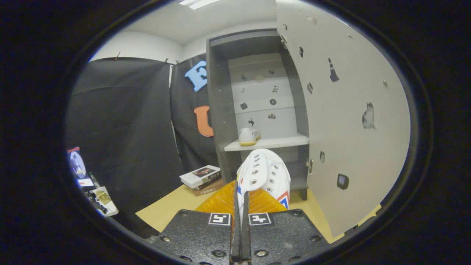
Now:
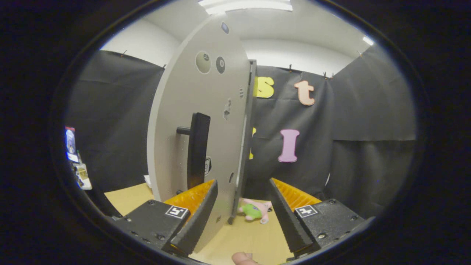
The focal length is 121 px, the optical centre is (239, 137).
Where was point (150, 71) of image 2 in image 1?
[153, 67]
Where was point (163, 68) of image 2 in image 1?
[166, 62]
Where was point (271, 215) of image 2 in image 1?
hidden
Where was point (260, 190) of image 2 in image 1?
hidden
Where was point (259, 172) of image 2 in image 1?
hidden
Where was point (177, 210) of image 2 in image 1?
on the gripper
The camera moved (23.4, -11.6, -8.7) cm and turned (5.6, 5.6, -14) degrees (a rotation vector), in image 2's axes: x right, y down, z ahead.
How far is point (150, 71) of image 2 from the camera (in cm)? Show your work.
Same point in image 1: (153, 67)
Lens distortion: too large to triangulate
Depth by eye ≈ 86.3 cm
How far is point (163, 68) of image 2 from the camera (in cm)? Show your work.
Same point in image 1: (166, 62)
Lens distortion: too large to triangulate
Depth by eye ≈ 100.7 cm
